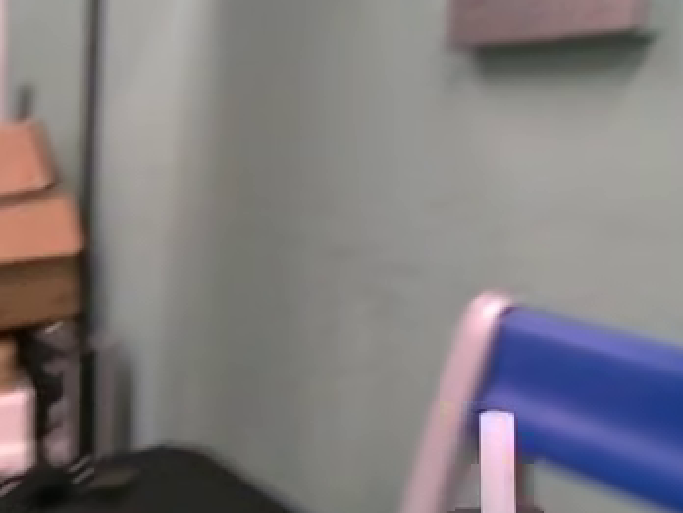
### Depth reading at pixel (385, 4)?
Maybe 1055 mm.

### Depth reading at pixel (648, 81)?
Maybe 735 mm.

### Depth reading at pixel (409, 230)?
Maybe 1028 mm.

